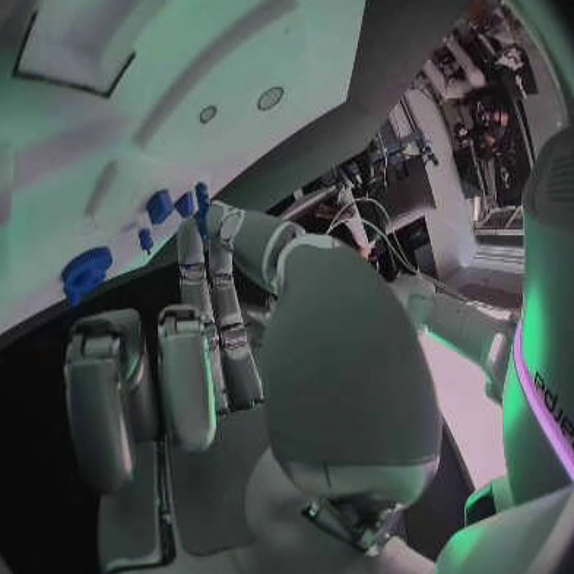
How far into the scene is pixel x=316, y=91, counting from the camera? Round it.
Estimated at 15 centimeters.
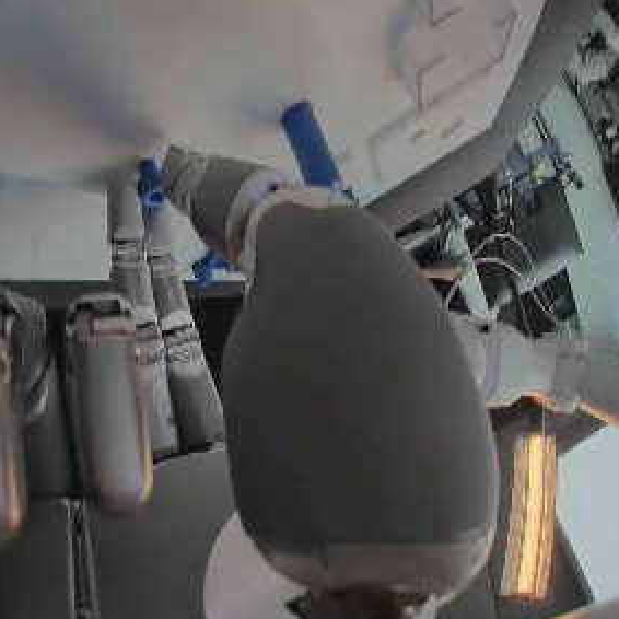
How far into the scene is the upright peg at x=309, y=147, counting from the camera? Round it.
Estimated at 12 centimeters.
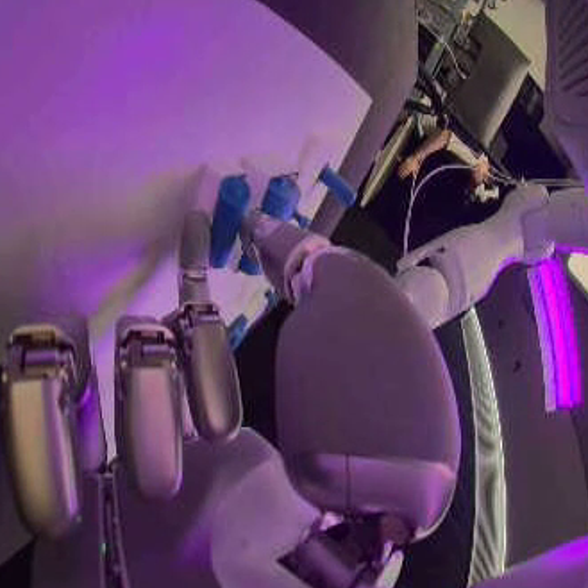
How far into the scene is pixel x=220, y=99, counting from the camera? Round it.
Estimated at 9 centimeters.
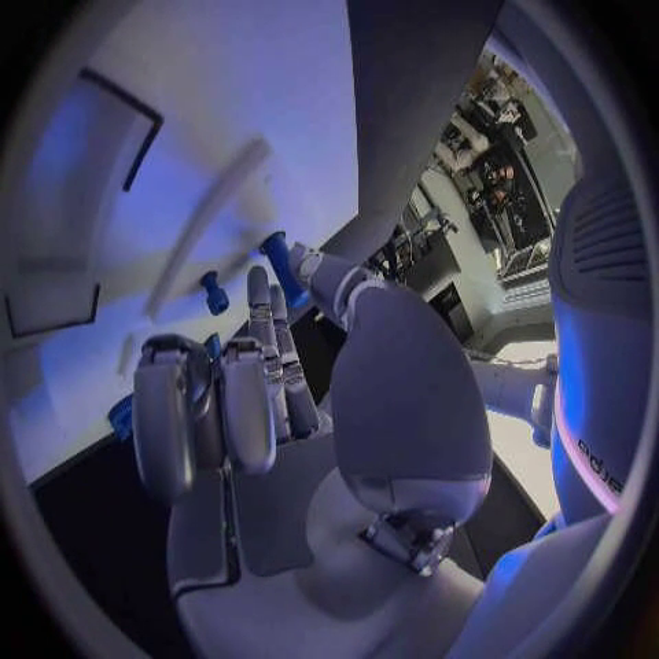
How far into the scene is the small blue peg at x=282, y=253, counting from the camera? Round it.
Estimated at 12 centimeters.
